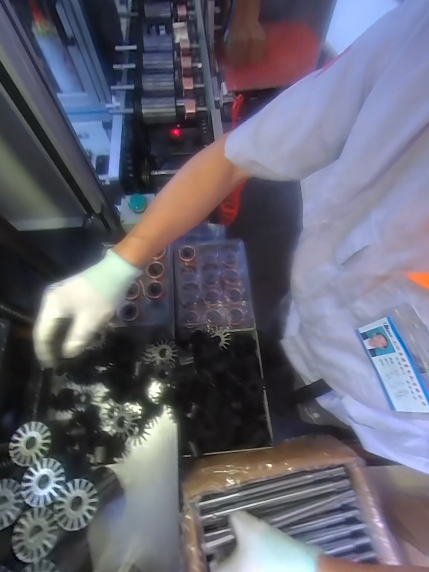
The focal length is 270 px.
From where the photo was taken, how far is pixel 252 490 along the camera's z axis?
41.8cm

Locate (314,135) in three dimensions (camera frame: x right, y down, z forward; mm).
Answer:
(103, -156, 275)

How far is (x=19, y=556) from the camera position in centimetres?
32.3

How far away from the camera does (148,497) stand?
0.413m

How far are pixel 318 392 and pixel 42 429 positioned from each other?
42.6cm

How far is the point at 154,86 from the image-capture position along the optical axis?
0.674 metres

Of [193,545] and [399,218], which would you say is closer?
[399,218]

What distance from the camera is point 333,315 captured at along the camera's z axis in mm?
346

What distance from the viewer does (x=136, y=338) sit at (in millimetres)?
497

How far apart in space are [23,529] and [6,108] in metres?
0.540

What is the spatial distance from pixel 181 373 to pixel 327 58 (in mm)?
2174

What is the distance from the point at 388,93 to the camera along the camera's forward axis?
21.4 cm

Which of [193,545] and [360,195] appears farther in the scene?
[193,545]

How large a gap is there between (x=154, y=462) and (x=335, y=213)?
1.490 feet

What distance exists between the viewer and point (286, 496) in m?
0.414

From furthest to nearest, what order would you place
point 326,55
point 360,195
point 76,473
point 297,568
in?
point 326,55 > point 76,473 > point 297,568 > point 360,195

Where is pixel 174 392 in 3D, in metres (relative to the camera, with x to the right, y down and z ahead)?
(-0.069, 0.185, 0.461)

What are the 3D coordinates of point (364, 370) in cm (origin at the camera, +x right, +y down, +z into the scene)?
(17.6, 9.9, 31.2)

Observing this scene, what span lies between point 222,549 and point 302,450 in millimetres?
182

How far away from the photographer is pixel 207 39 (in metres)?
0.892

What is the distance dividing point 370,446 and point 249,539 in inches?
7.65

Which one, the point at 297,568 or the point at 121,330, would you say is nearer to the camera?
the point at 297,568

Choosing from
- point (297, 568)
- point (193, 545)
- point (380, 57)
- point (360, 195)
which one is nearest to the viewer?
point (380, 57)
